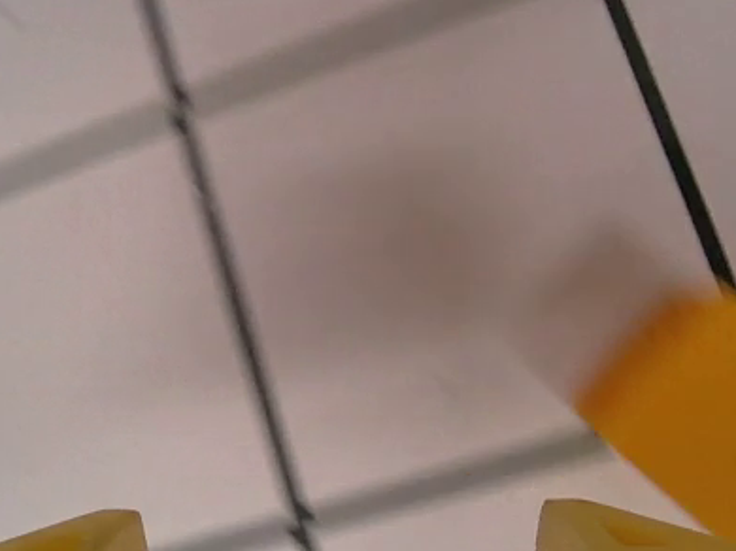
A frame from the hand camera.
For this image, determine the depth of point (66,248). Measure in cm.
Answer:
17.8 cm
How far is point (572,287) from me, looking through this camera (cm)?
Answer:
15.9 cm
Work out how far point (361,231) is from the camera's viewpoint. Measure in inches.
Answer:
6.6 in
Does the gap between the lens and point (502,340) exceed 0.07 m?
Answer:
yes
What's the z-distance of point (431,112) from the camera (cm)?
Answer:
16.7 cm
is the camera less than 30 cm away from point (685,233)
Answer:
yes
